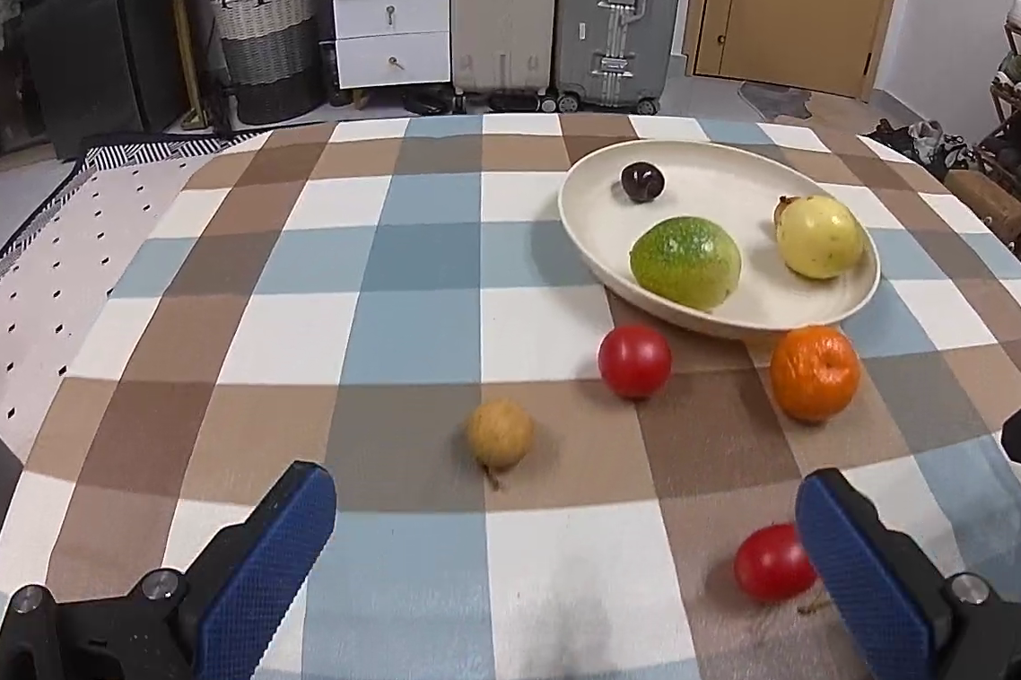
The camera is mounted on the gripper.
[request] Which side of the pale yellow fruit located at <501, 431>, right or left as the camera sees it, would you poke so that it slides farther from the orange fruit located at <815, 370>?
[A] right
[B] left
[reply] A
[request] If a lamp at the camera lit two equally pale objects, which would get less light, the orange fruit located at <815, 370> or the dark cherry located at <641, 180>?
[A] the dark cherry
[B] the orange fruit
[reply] A
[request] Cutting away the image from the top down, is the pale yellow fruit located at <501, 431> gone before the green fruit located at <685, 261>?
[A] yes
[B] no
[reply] B
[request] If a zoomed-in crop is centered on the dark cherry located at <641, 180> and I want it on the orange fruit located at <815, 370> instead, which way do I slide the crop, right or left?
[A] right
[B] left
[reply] A
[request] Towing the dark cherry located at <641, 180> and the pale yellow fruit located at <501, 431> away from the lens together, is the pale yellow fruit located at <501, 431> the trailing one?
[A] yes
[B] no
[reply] A
